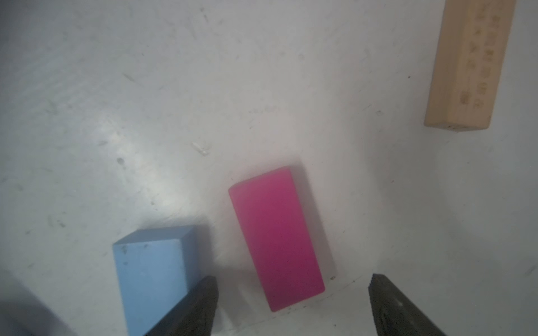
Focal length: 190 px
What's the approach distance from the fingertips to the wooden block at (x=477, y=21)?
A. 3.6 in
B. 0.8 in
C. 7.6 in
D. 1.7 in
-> D.
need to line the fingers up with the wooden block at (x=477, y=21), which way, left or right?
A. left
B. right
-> B.
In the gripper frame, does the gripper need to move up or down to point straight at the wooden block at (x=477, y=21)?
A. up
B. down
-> A.
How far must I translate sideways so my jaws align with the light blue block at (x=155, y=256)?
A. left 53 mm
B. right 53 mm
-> A.
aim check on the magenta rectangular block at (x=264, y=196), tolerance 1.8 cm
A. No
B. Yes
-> A.
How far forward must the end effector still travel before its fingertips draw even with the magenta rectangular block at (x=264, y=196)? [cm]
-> 1.0 cm
